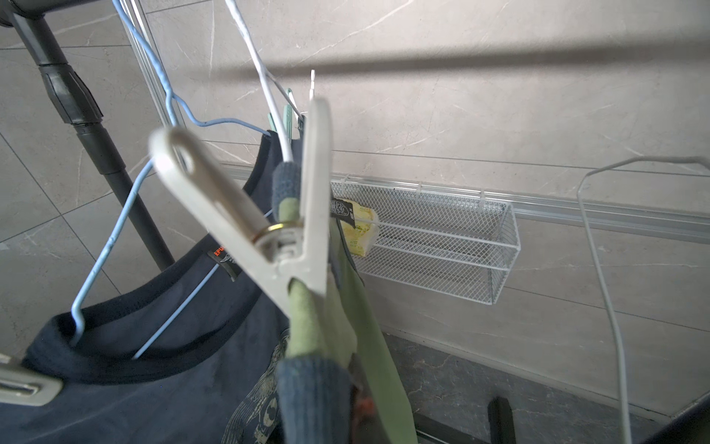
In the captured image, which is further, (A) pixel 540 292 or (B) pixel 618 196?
(A) pixel 540 292

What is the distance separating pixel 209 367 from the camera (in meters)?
0.25

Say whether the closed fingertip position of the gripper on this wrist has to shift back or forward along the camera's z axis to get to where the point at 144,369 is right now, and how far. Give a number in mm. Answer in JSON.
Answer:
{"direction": "forward", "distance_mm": 119}

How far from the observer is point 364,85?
435mm

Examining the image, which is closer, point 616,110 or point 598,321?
point 616,110

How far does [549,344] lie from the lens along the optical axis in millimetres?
556

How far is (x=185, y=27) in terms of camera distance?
0.51 metres

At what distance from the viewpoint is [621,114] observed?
1.093 feet

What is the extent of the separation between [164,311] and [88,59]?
570 millimetres

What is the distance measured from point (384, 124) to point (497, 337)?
54.3 centimetres

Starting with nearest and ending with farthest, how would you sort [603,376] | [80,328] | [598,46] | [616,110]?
[80,328] → [598,46] → [616,110] → [603,376]

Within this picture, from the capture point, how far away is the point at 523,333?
57.1 centimetres

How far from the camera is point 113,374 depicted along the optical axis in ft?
0.65

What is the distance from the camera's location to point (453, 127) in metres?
0.42

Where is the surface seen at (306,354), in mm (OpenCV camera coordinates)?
(-9, 30, 61)

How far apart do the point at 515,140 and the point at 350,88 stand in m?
0.28

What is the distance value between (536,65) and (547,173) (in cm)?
15.4

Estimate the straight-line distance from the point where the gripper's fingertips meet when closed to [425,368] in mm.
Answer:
642

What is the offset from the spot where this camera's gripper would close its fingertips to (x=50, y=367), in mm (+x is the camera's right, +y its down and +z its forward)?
(-206, 45, 79)

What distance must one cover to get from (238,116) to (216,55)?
0.11m

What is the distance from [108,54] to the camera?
1.691 ft

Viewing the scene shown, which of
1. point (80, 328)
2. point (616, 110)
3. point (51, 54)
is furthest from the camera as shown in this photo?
point (616, 110)

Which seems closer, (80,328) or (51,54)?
(80,328)

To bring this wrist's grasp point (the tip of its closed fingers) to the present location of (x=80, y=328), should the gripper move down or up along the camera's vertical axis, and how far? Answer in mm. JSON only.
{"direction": "down", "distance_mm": 21}

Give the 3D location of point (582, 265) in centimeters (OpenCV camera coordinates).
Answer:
(43.6, 7.2, 44.9)

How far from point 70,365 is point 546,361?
2.659 feet

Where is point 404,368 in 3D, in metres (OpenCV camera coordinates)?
(0.158, 0.345, 0.630)
